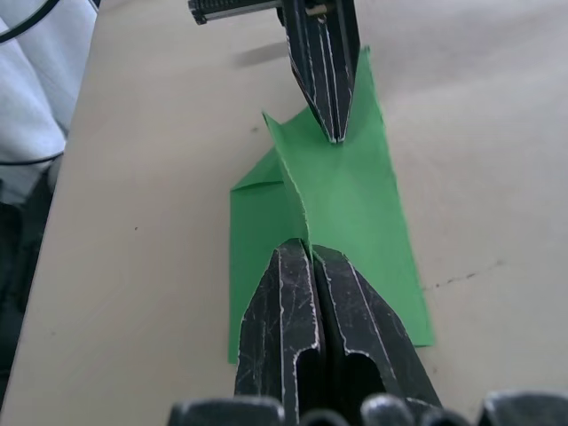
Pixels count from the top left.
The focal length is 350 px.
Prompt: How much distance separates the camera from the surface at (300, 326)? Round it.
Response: approx. 6 cm

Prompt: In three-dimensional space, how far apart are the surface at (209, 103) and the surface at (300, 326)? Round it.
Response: approx. 15 cm

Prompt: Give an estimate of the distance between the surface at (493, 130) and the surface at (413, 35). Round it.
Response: approx. 7 cm

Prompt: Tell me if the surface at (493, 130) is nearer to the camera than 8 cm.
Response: no

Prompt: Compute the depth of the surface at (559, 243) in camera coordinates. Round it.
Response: approx. 12 cm

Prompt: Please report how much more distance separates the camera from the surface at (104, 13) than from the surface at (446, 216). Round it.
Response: approx. 13 cm

